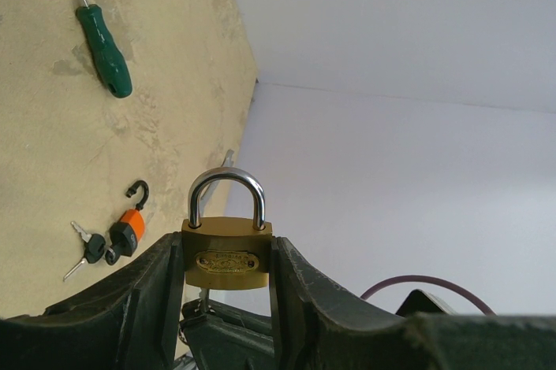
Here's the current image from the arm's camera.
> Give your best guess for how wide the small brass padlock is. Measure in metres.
0.035 meters
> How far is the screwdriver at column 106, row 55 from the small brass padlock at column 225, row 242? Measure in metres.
0.265 meters
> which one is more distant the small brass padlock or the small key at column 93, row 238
the small key
